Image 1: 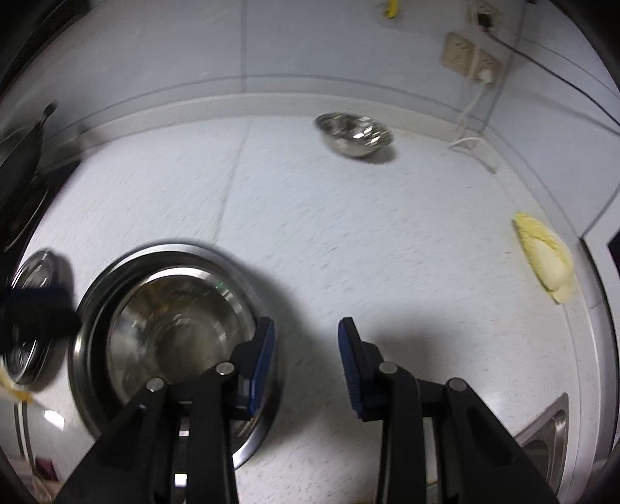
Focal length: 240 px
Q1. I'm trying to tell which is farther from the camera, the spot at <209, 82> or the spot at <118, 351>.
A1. spot at <209, 82>

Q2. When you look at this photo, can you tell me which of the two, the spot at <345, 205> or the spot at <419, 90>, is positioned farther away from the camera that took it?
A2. spot at <419, 90>

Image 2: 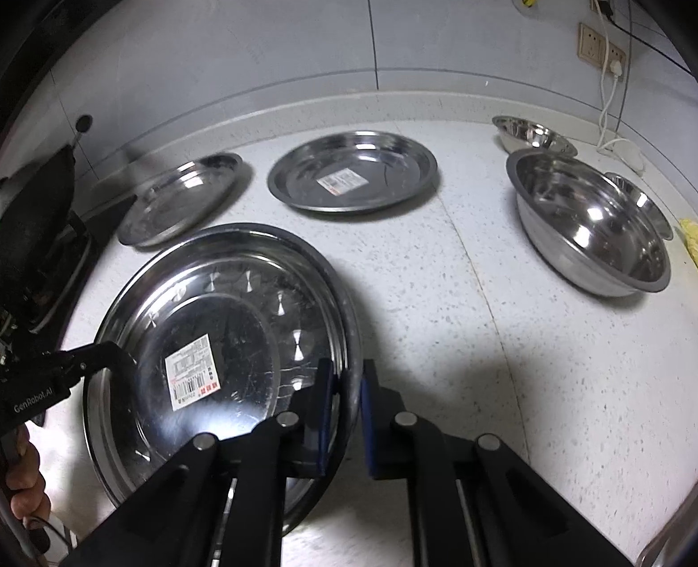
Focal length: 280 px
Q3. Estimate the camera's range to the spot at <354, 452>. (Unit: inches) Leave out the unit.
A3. 4.7

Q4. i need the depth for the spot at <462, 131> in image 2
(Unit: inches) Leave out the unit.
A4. 13.4

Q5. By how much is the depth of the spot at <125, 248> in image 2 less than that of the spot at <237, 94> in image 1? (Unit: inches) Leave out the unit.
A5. 4.6

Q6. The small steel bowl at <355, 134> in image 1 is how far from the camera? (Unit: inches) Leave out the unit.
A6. 14.4

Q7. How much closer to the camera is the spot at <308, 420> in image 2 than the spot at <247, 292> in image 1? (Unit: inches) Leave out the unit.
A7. 3.0

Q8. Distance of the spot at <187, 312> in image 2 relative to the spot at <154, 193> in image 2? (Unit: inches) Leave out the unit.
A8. 10.7

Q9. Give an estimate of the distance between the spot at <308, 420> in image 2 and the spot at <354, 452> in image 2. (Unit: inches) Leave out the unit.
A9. 2.5

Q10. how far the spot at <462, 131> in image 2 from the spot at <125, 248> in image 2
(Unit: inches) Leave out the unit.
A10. 19.4

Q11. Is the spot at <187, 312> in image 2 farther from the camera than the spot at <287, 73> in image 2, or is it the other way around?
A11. spot at <287, 73> in image 2

